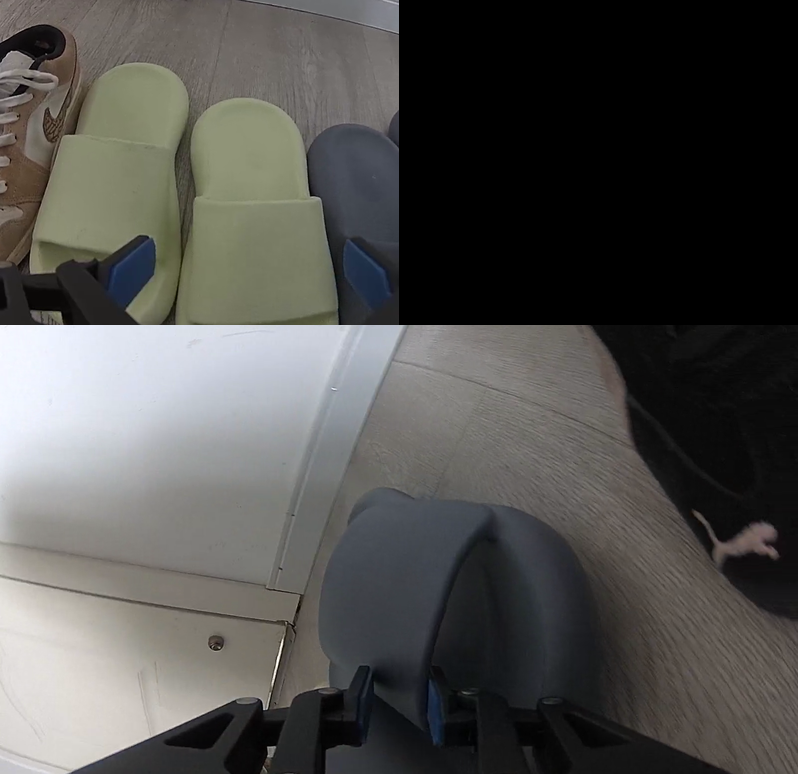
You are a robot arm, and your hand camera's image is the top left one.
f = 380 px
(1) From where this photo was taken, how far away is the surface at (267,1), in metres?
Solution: Maybe 0.51 m.
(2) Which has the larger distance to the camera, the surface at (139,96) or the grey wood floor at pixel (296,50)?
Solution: I think the grey wood floor at pixel (296,50).
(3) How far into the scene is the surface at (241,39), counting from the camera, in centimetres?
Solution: Around 45 cm.
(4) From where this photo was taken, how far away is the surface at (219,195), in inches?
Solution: The surface at (219,195) sits about 12 in away.
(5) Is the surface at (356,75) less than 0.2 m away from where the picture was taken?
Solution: no
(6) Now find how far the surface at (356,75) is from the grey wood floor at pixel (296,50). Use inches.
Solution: 3 in
